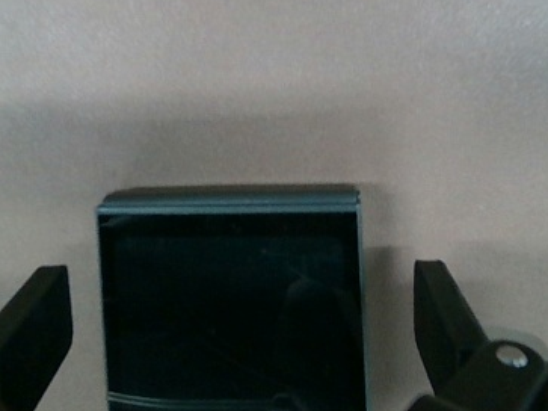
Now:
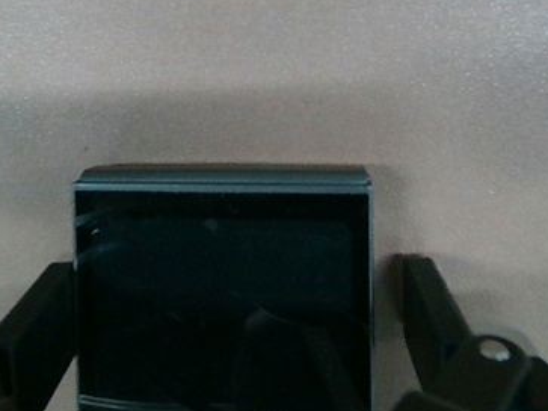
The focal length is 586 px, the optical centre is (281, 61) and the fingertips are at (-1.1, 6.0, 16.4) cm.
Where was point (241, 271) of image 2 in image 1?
[246, 282]
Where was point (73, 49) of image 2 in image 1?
[100, 83]
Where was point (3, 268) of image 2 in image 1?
[33, 256]
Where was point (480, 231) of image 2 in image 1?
[477, 222]
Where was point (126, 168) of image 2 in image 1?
[143, 192]
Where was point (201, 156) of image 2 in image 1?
[209, 175]
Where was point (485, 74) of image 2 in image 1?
[476, 73]
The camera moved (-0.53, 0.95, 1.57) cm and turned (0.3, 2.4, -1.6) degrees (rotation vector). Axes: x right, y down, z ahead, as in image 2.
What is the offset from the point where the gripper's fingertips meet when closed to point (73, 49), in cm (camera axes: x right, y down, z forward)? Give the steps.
Match in image 1: (100, 83)
Lens distortion: small
Without the rotation = (100, 83) rotated by (-0.3, -2.4, 1.6) degrees = (72, 81)
Disparity in y = 81 − 49 = 32 px
Pixels from centre = 81 − 61 = 20 px
Depth = (focal length × move down − pixels from centre × move ahead) ÷ disparity = (586 × 0.95 − 20 × 1.57) ÷ 32 = (556.7 − 31.4) ÷ 32 = 525.3 ÷ 32 = 16.4 cm
Right of the camera = (x − centre x) × depth ÷ focal length = (73 − 281) × 16.4 ÷ 586 = -5.8 cm
Down from the camera = (y − centre y) × depth ÷ focal length = (49 − 61) × 16.4 ÷ 586 = -0.3 cm
Offset = (right, down, depth) − fingertips = (-5.8, -0.3, 16.4) − (-1.1, 6.0, 16.4) = (-4.7, -6.3, 0.0) cm
Would closing now pinch that exact spot? no
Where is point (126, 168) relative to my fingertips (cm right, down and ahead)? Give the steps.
Match in image 1: (143, 192)
Lens distortion: small
Without the rotation = (143, 192) rotated by (-0.3, -2.4, 1.6) degrees = (113, 192)
Disparity in y = 192 − 168 = 24 px
Pixels from centre = 192 − 61 = 131 px
Depth = (focal length × move down − pixels from centre × move ahead) ÷ disparity = (586 × 0.95 − 131 × 1.57) ÷ 24 = (556.7 − 205.67) ÷ 24 = 351.03 ÷ 24 = 14.6 cm
Right of the camera = (x − centre x) × depth ÷ focal length = (126 − 281) × 14.6 ÷ 586 = -3.9 cm
Down from the camera = (y − centre y) × depth ÷ focal length = (168 − 61) × 14.6 ÷ 586 = 2.7 cm
Offset = (right, down, depth) − fingertips = (-3.9, 2.7, 14.6) − (-1.1, 6.0, 16.4) = (-2.8, -3.3, -1.8) cm
Would closing now pinch that exact spot? no
